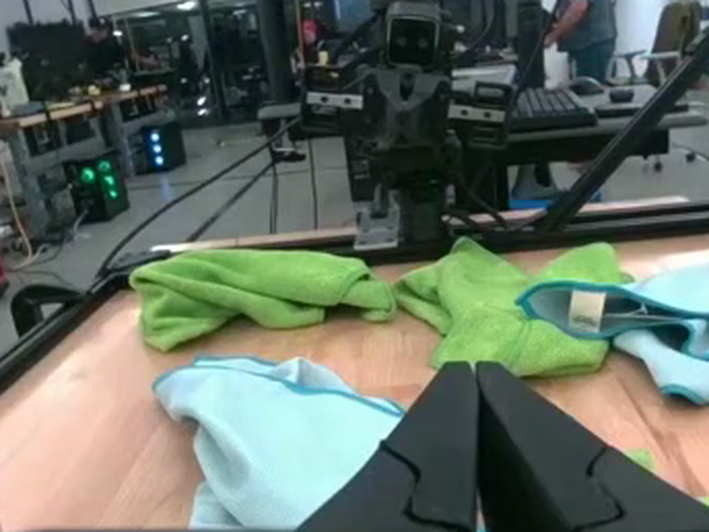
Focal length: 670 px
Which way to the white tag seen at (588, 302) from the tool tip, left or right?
right
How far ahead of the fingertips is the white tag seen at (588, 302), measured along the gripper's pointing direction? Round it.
39 cm
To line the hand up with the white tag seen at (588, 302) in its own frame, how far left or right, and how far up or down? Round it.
13 cm to the right, then 14 cm down
